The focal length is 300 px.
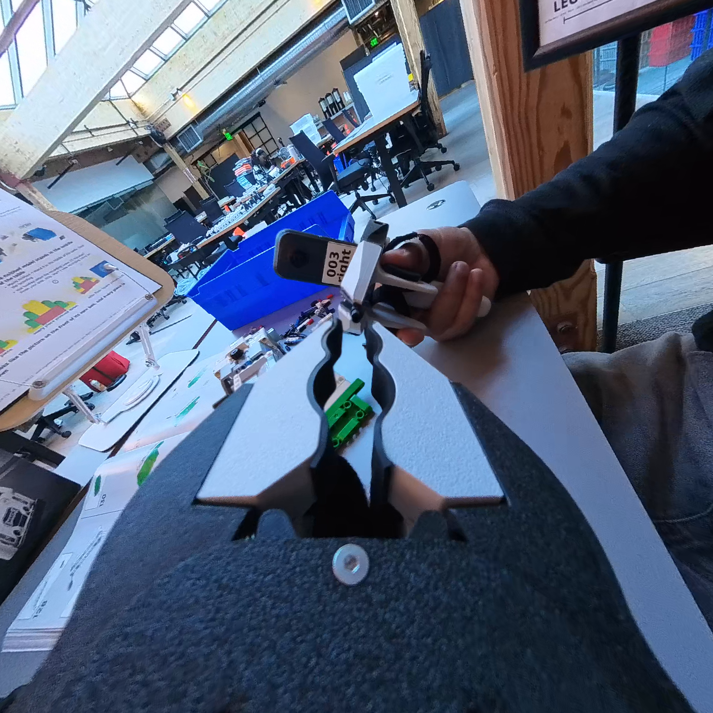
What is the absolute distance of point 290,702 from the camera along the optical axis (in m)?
0.04

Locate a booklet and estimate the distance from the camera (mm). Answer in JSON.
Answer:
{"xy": [116, 482], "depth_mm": 353}

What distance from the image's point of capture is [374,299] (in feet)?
0.72

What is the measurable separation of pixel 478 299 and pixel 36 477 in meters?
0.57

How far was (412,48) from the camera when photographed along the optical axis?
3.83 metres

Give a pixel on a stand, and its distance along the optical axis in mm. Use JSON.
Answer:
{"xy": [58, 293], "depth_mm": 454}

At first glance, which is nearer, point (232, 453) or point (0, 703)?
point (232, 453)

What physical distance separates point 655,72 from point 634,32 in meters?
3.30

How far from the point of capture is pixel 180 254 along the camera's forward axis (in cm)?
285.1

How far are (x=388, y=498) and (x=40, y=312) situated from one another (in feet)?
1.94

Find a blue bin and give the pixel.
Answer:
[270, 270]

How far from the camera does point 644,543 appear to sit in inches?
5.36

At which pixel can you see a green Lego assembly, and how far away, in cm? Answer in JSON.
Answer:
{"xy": [347, 411], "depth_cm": 27.4}

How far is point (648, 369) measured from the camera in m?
0.31

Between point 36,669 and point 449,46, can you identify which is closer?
point 36,669

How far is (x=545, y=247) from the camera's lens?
0.28 m

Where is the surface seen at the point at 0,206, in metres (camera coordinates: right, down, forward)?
(-0.559, -0.236, 0.470)

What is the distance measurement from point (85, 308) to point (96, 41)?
6005 mm

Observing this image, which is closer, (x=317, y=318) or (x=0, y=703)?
(x=0, y=703)

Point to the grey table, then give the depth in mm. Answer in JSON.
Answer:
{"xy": [501, 366], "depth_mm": 239}

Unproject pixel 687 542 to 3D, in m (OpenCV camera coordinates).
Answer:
(0.257, 0.144, 0.232)

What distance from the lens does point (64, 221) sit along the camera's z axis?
1.663ft
